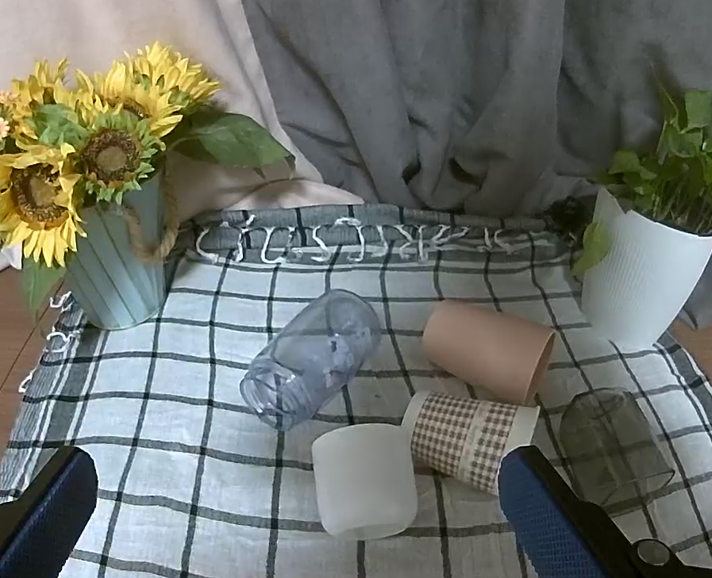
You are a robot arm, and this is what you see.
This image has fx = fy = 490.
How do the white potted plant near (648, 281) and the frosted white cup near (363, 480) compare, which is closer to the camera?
frosted white cup
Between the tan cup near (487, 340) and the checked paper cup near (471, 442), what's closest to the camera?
checked paper cup
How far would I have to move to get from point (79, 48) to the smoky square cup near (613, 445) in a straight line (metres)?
0.642
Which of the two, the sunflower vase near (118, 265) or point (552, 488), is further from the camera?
sunflower vase near (118, 265)
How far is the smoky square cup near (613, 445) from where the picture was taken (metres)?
0.366
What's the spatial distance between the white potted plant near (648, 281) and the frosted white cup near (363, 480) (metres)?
0.329
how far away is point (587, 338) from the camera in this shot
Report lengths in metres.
0.476
